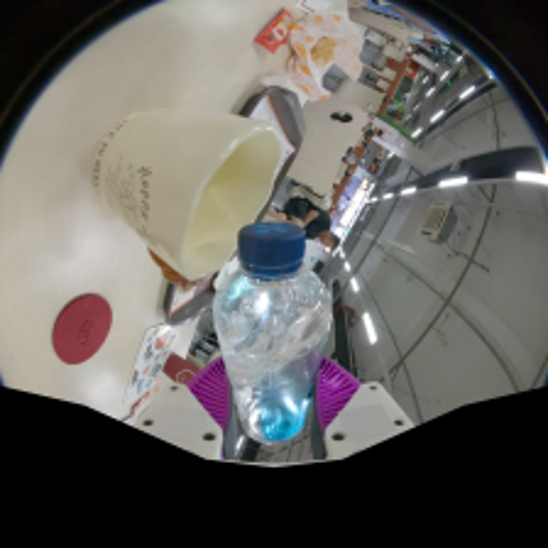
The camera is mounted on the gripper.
> Say the depth of the spot at pixel (419, 387). Answer in centimeters. Digits only.
246.3
> What's the camera depth reading for the spot at pixel (165, 223)? Answer in centimeters. Digits only.
7.3
> Out of the spot at pixel (275, 155) and the spot at pixel (309, 103), which is closer in?
spot at pixel (275, 155)
> am i right that the spot at pixel (446, 248) is further from camera than the spot at pixel (135, 270)
Answer yes or no.
yes
